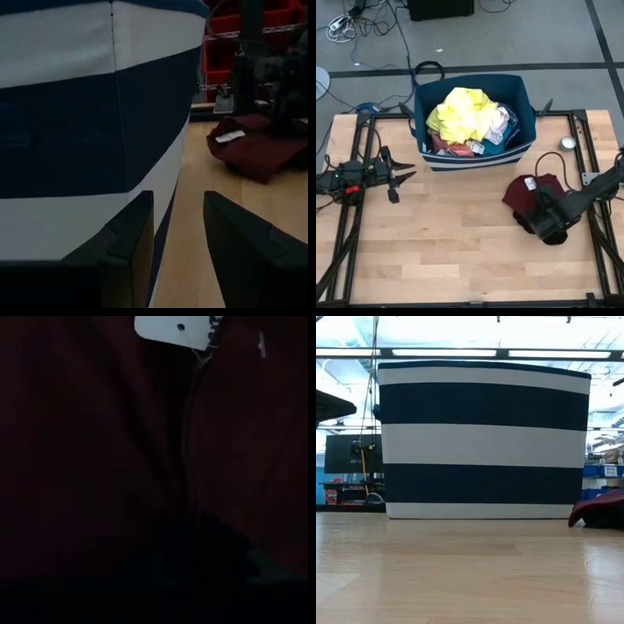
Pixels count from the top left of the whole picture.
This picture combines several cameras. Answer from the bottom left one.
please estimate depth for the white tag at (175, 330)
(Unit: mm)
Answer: 137 millimetres
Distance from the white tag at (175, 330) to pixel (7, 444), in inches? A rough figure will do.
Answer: 4 inches
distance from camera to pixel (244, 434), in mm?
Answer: 140 millimetres
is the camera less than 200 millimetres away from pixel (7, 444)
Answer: Yep
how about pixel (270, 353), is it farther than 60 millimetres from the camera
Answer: Yep
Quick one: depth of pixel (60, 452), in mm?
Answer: 134 millimetres
